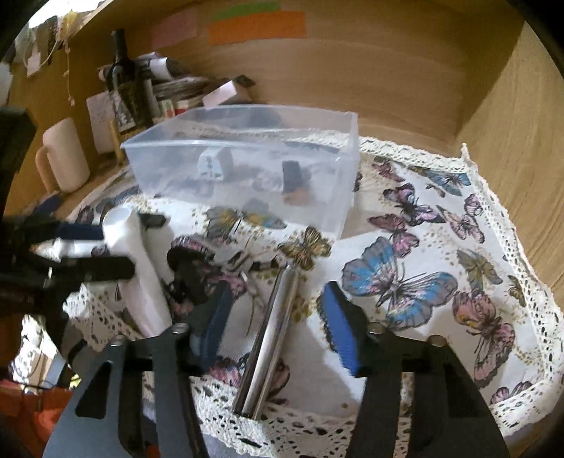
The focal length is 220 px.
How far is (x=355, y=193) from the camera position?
23.4 centimetres

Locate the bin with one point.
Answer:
(247,166)

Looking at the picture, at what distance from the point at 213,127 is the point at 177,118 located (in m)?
0.08

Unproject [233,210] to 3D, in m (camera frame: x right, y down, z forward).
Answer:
(-0.042, -0.023, 0.210)

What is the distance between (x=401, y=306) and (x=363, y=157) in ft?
0.82

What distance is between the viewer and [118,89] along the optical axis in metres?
0.24

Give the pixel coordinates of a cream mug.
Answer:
[63, 159]

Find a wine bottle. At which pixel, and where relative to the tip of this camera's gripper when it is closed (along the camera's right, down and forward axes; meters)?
[125,88], offset (-0.268, -0.294, 0.121)

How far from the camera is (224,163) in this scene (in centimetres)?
17.5

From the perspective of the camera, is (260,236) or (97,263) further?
(260,236)

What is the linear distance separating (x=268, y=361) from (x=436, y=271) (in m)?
0.14

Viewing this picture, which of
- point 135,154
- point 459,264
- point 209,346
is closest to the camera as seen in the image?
point 209,346

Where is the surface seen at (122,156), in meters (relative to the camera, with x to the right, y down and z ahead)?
(-0.345, -0.174, 0.376)

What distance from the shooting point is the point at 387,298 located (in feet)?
0.45

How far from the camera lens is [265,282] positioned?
0.504 ft

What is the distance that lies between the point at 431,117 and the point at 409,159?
0.13 m

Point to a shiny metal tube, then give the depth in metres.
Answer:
(271,338), 0.113 metres

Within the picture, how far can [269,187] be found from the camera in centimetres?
17.9

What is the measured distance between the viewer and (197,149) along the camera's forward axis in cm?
17.1

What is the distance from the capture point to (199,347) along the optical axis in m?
0.07

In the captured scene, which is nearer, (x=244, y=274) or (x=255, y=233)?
(x=244, y=274)
